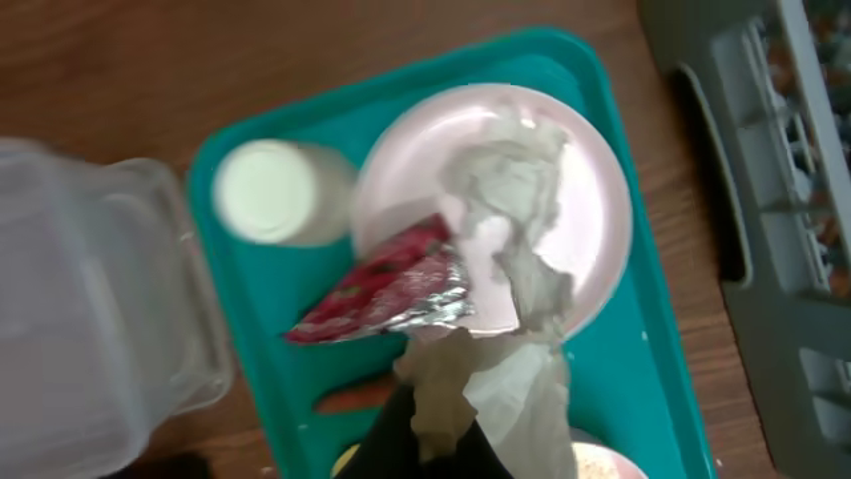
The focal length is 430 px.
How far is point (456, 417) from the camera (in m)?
0.071
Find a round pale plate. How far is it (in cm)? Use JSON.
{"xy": [592, 200], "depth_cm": 29.6}
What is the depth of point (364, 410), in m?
0.325
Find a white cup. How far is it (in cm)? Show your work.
Pixel: (273, 193)
Endpoints: (214, 185), (350, 201)
Size in pixels = sqrt((350 - 214)^2 + (201 - 185)^2) = 137 px
Physical size: about 8.1 cm
Distance = focal length * physical size / size in pixels = 430 * 8.1 / 137 = 25.4 cm
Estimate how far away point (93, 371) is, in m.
0.295
